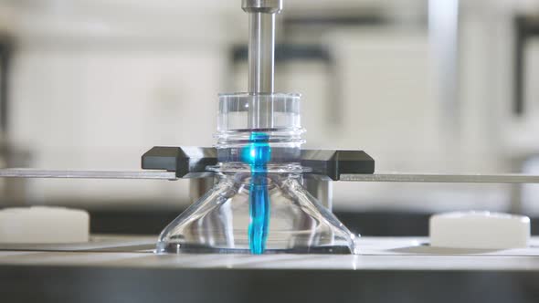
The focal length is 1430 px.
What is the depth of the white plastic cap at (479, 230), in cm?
58.7
